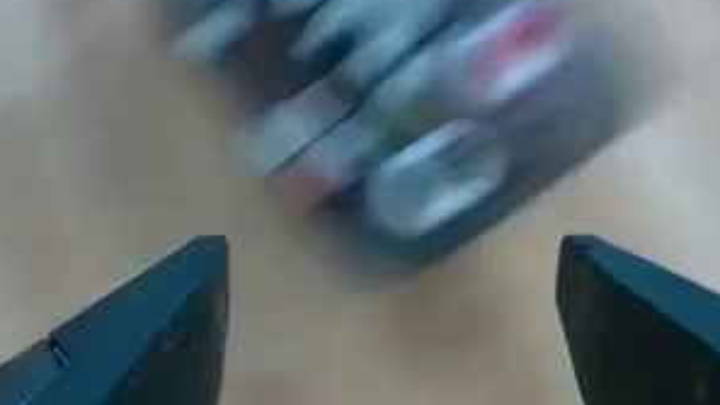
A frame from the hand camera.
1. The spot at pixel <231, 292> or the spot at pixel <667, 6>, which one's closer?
spot at pixel <231, 292>
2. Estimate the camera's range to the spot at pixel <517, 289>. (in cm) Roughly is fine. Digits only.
34
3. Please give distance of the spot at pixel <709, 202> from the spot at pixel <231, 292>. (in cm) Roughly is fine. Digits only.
22
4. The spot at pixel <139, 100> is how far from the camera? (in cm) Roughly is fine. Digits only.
35
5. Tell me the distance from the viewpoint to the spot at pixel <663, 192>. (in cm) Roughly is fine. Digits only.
36
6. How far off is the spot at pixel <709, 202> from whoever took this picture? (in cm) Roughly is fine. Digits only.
36
